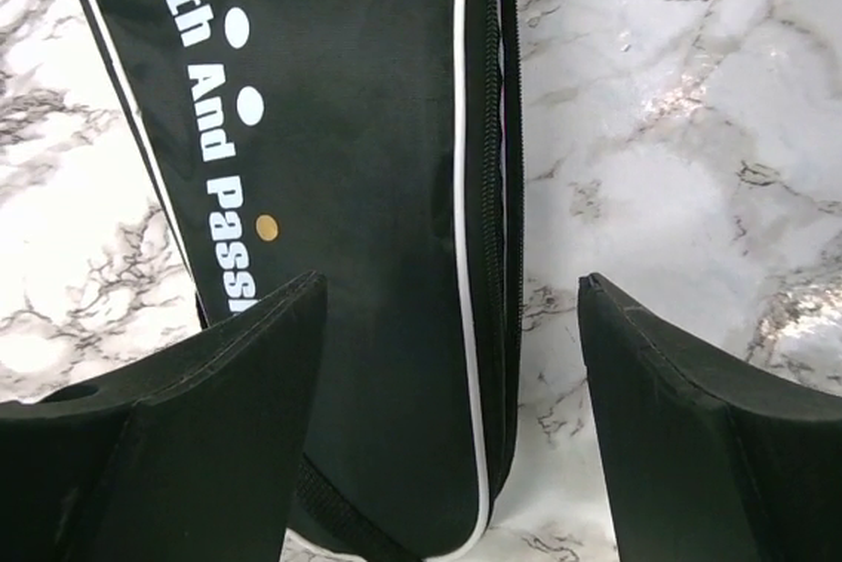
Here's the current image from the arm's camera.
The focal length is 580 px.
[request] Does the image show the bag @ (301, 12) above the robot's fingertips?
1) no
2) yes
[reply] 2) yes
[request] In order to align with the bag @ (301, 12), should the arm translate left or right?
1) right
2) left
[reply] 2) left
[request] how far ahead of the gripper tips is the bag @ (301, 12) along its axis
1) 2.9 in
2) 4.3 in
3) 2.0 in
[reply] 1) 2.9 in
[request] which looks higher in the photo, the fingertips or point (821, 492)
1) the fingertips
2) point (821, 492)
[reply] 1) the fingertips
